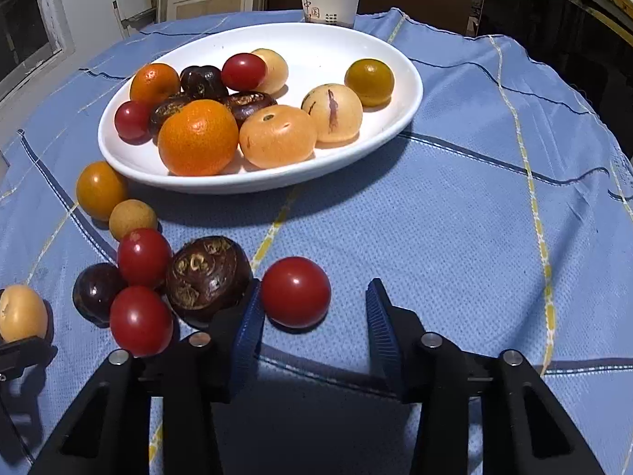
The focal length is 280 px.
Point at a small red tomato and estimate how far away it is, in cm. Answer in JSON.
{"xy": [296, 288], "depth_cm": 10.1}
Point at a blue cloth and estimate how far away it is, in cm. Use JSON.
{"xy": [503, 219], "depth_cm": 15.0}
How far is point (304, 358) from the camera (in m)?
0.11
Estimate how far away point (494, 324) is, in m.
0.11
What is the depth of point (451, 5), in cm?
76.2
